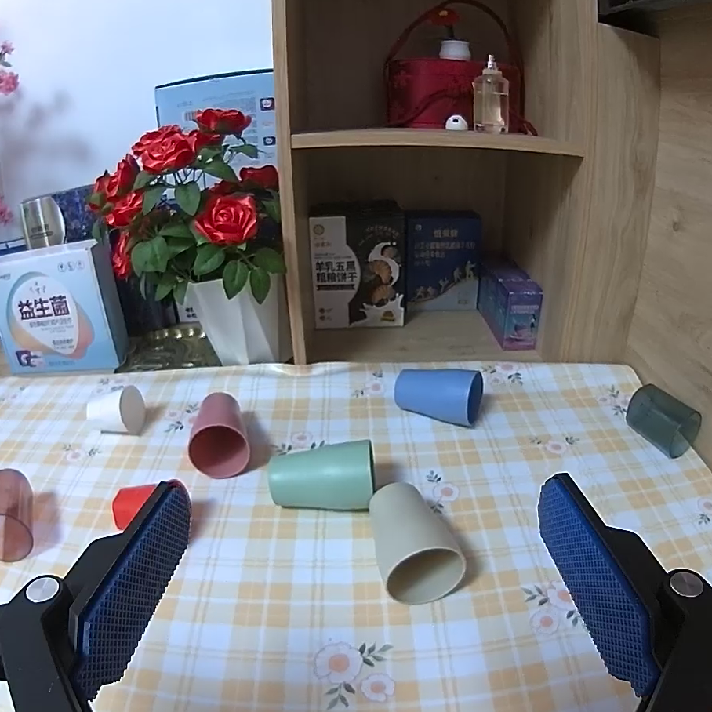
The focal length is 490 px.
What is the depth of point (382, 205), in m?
0.922
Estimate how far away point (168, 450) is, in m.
0.596
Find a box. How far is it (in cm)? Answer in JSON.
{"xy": [357, 241], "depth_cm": 87.7}
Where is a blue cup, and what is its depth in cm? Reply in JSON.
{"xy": [448, 394], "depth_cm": 61.2}
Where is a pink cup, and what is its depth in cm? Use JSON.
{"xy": [221, 415], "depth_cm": 55.2}
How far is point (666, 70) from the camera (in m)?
0.511
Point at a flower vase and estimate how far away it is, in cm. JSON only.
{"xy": [243, 330], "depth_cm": 73.3}
